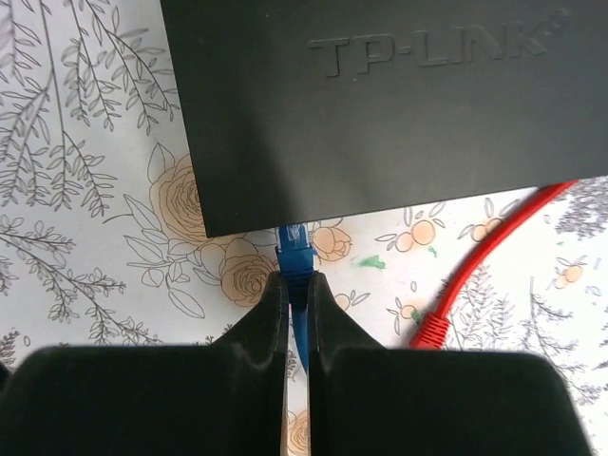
The estimated depth of the surface at [469, 224] from the camera is 176 mm.
The surface at [87, 39] sits 125 mm from the camera.
From the viewpoint of this photo, the surface at [47, 125] is 132 mm away.
Going straight from the surface at [181, 170] to the surface at [47, 125] covers 48 mm.
The camera sees the surface at [181, 170] at a depth of 146 mm.
When the surface at [335, 259] and the surface at [186, 122] are compared by distance to the camera, the closer is the surface at [186, 122].
